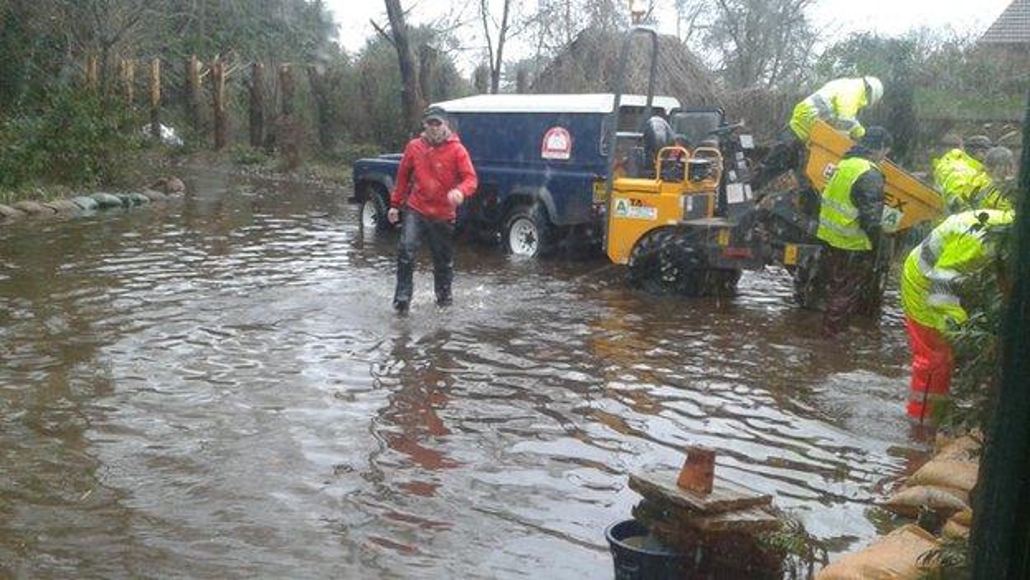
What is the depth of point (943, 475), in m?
4.96
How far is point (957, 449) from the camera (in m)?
5.20
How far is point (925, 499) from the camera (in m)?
4.83
